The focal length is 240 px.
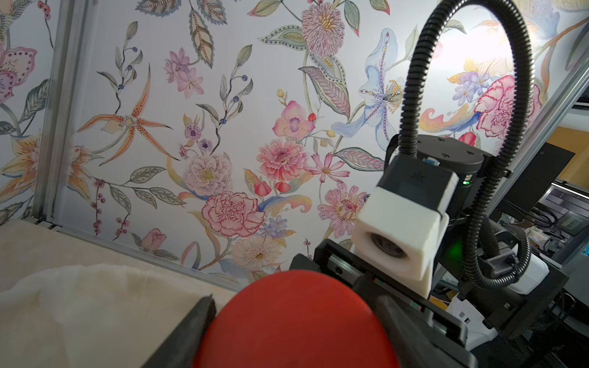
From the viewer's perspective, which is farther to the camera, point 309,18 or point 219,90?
point 219,90

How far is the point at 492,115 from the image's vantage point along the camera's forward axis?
59.9cm

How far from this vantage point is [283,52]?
522 millimetres

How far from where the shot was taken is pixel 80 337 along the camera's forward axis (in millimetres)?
206

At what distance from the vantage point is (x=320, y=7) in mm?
495

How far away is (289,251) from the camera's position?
707mm

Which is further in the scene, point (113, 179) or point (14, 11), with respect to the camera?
point (113, 179)

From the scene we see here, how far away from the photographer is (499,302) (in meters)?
0.389

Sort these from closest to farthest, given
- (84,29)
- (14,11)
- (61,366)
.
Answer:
(61,366), (14,11), (84,29)

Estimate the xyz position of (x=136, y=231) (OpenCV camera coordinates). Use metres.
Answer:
(-0.415, 0.114, 0.655)

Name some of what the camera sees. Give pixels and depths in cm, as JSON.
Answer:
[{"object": "red cap", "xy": [295, 337], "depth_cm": 7.8}]

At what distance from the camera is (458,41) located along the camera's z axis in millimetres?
533

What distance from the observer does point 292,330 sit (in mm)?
79

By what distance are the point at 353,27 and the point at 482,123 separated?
0.396m

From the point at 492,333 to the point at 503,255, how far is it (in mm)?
292

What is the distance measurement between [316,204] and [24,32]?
638mm

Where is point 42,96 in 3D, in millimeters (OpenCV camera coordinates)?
(-503, -165, 488)

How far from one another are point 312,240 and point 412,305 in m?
0.552
